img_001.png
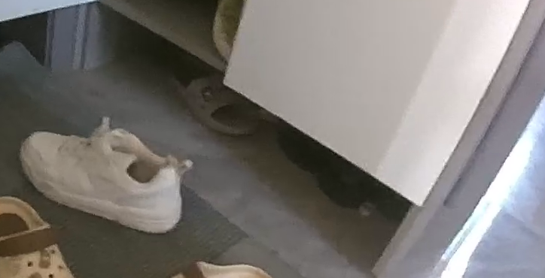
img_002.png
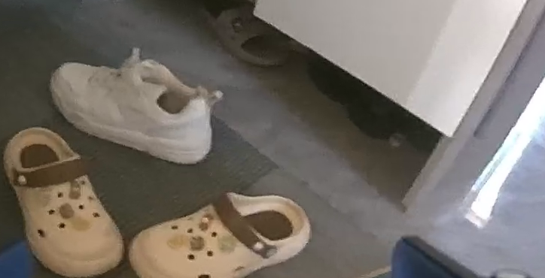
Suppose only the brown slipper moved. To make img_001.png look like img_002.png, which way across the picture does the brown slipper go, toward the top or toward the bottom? toward the top
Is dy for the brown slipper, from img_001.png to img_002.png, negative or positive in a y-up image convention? positive
